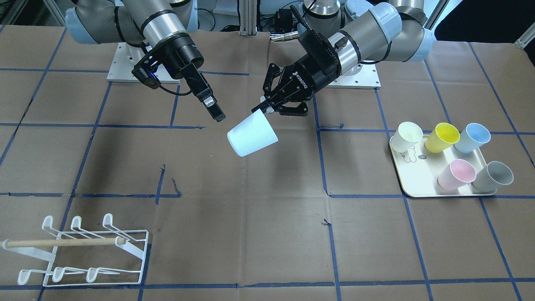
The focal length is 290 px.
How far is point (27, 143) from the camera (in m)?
0.90
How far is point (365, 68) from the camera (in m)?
1.12
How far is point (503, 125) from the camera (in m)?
1.03
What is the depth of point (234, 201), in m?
0.84
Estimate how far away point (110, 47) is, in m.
1.12
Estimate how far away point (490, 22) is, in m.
2.02
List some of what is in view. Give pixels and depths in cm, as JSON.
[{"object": "white wire cup rack", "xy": [111, 256], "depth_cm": 75.0}]
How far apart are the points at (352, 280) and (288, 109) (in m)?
0.48
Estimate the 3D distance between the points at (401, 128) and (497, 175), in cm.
30.7
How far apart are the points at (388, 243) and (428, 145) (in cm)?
36.3
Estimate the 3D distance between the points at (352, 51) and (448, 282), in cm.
65.2
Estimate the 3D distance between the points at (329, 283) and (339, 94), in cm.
64.8
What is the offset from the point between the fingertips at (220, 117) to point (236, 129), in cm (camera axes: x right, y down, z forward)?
3.7, 2.6, -2.4
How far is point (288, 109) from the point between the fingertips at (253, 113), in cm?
7.2
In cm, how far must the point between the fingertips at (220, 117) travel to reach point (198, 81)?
9.9
